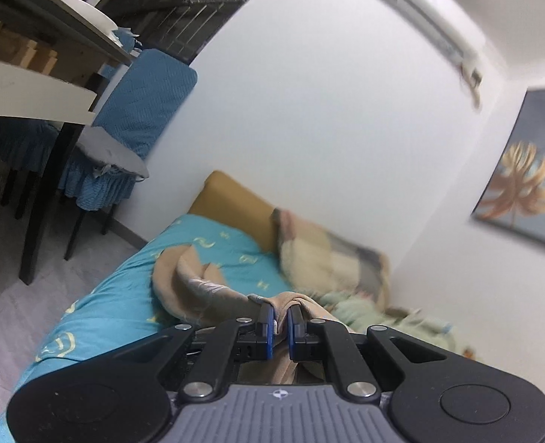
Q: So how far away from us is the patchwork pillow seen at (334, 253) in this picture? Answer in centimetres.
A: The patchwork pillow seen at (334, 253) has a depth from the camera of 118.4 cm.
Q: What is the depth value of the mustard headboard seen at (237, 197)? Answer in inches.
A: The mustard headboard seen at (237, 197) lies at roughly 47.7 in from the camera.
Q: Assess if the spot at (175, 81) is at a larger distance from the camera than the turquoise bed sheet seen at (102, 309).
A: yes
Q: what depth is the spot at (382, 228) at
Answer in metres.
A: In this image, the depth of the spot at (382, 228) is roughly 1.419 m.
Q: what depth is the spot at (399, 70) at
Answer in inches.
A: The z-distance from the camera to the spot at (399, 70) is 49.1 in.
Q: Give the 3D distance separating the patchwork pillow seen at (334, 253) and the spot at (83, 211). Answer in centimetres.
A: The estimated distance from the spot at (83, 211) to the patchwork pillow seen at (334, 253) is 104.6 cm.
